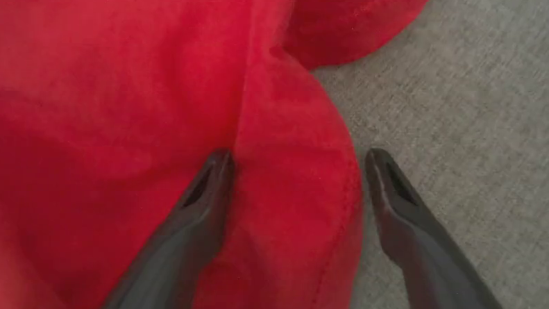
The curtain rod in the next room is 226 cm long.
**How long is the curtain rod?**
226 cm

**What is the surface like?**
grey and textured

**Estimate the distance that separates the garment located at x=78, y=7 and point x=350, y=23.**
It comes to 85 mm.

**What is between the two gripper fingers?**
the edge of the red cloth

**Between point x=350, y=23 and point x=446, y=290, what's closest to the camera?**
I'd say point x=446, y=290.

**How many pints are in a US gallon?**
8 pints

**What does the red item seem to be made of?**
soft fabric

